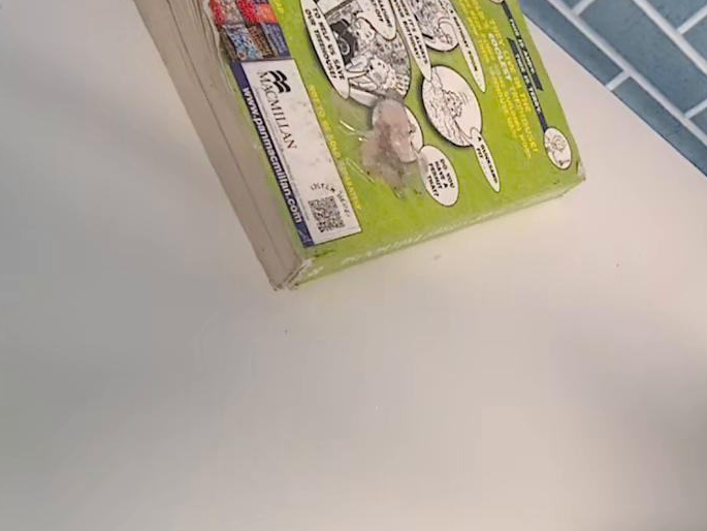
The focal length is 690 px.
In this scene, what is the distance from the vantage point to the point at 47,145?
0.842 ft

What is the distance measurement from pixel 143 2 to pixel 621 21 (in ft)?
1.007

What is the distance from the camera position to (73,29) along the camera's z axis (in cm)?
27.8

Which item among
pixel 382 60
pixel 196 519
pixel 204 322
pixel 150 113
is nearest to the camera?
pixel 196 519

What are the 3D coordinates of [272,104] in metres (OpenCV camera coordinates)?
(-0.025, -0.052, 0.264)

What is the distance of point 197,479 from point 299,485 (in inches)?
1.33

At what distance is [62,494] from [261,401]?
0.063 meters

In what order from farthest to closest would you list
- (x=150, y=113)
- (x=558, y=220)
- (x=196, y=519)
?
(x=558, y=220), (x=150, y=113), (x=196, y=519)

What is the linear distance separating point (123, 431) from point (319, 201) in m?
0.094

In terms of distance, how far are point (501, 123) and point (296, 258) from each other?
0.136 metres

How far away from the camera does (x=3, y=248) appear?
0.780ft

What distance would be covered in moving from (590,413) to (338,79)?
7.56 inches

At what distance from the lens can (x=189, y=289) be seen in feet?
0.849

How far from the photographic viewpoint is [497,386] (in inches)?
12.24

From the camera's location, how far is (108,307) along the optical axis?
0.245 meters

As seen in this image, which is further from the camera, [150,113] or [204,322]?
[150,113]

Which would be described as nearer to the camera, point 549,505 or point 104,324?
point 104,324

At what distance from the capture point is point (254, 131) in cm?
25.8

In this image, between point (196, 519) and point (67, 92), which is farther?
point (67, 92)

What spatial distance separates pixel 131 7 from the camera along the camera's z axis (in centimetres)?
29.2

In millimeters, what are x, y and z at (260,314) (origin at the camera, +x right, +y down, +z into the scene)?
(-31, 18, 268)

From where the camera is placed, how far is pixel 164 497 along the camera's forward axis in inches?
9.01

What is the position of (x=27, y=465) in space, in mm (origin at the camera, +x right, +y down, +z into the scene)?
(-86, 52, 217)
